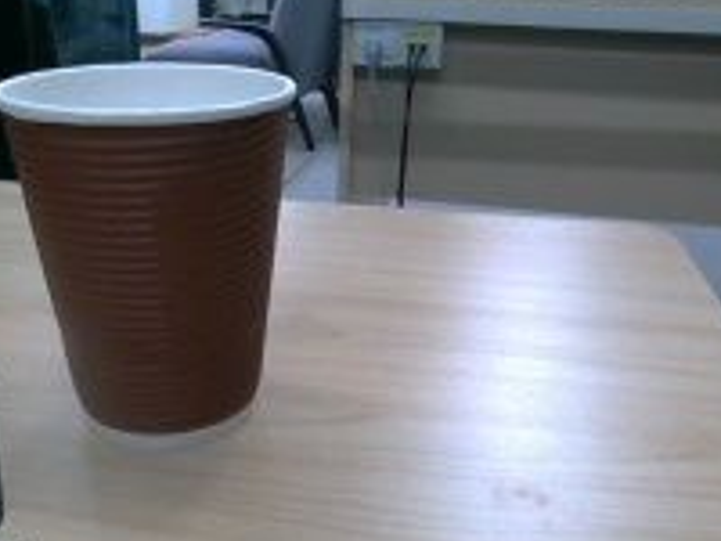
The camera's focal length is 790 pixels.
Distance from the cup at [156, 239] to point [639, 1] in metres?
1.414
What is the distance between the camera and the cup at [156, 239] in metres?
0.213
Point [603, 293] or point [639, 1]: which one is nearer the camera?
point [603, 293]
